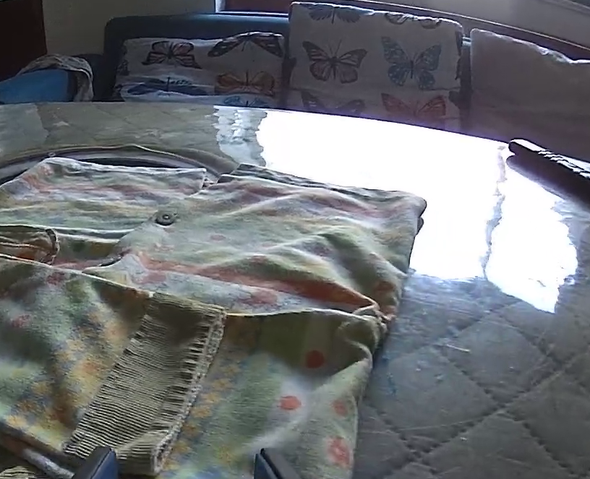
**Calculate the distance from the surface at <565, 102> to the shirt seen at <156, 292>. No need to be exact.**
around 1796 mm

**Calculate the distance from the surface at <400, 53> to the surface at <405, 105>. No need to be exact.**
around 179 mm

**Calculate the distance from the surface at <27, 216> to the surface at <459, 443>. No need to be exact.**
around 327 mm

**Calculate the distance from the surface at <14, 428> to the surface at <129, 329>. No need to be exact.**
around 76 mm

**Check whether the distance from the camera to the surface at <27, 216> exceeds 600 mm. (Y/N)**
N

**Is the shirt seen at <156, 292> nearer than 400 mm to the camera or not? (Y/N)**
Y

